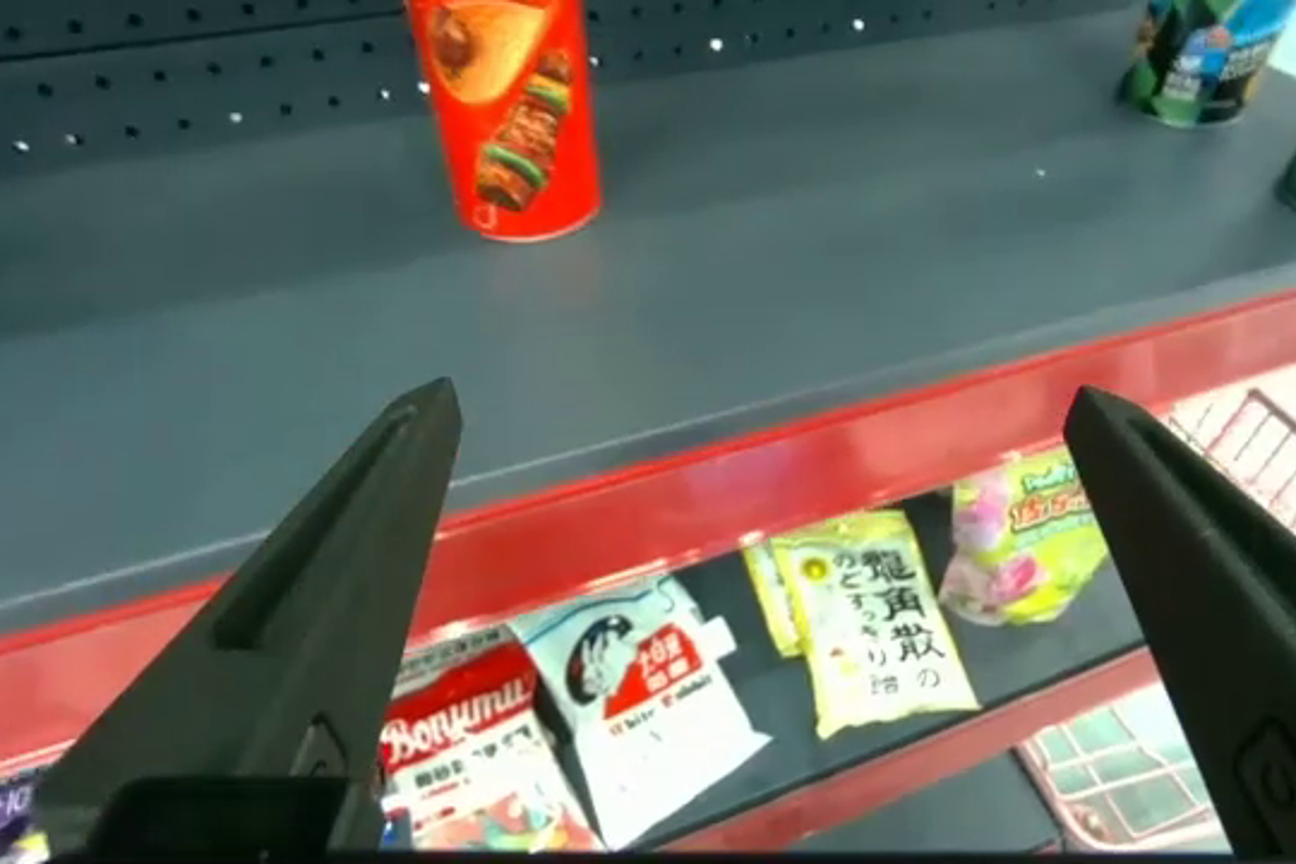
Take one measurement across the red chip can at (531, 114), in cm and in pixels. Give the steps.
Actual size ~ 6.3 cm
Opposite edges: (437, 124), (592, 109)
Size in the image = sqrt((592 - 437)**2 + (124 - 109)**2) = 156 px
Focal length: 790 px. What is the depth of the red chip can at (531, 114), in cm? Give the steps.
Distance = focal length * actual size / size in the image = 790 * 6.3 / 156 = 31.9 cm
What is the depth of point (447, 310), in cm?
31.6
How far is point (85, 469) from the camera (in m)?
0.258
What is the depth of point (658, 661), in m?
0.603
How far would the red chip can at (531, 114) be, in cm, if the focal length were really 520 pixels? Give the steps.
Distance = focal length * actual size / size in the image = 520 * 6.3 / 156 = 21.0 cm
